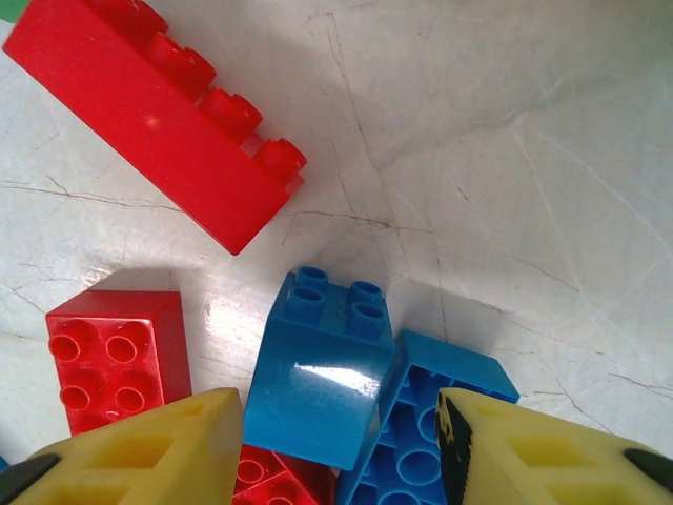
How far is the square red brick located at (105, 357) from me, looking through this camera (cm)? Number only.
11.7
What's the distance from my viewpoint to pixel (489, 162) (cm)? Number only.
11.5
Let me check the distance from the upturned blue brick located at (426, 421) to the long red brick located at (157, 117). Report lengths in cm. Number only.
10.1
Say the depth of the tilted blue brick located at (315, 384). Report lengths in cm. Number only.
9.9
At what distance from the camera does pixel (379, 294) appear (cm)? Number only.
11.2
